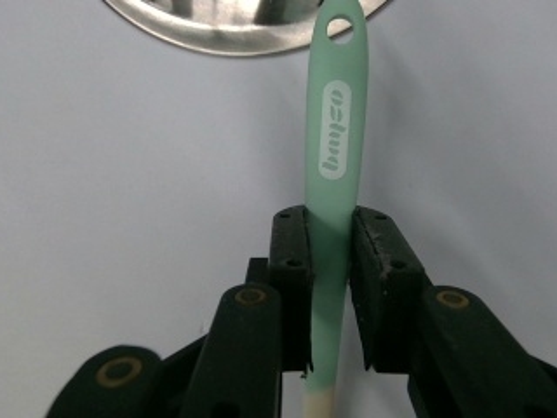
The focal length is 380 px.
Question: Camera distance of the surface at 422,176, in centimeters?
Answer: 13.5 cm

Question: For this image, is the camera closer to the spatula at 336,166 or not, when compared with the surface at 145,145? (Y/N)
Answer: Y

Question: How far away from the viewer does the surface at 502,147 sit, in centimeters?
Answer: 13.3 cm

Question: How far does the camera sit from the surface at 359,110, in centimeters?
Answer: 8.4 cm

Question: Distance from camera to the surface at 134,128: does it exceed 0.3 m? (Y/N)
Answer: N

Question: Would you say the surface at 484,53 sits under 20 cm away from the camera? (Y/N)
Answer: Y

